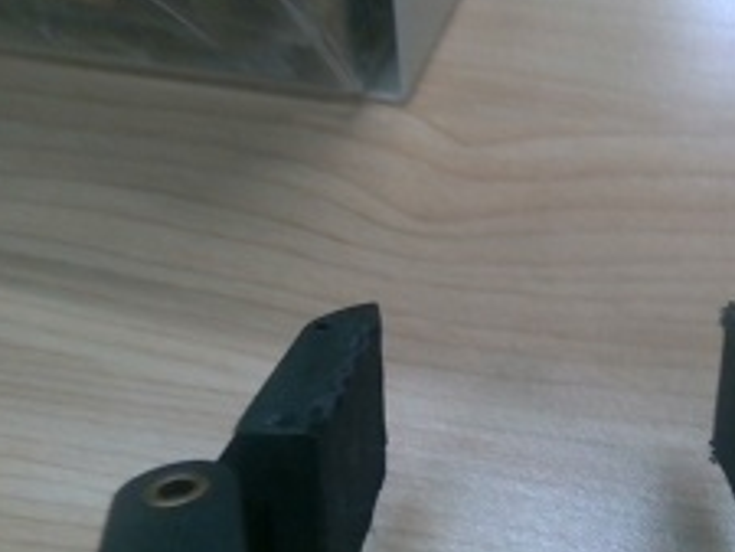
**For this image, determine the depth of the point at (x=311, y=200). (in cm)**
16.5 centimetres

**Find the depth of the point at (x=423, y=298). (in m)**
0.143 metres

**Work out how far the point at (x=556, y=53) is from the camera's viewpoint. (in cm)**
18.3 centimetres

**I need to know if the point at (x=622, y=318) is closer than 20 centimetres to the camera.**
yes

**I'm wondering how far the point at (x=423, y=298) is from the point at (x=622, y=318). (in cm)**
4.0 centimetres

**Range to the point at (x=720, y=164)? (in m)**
0.150 metres

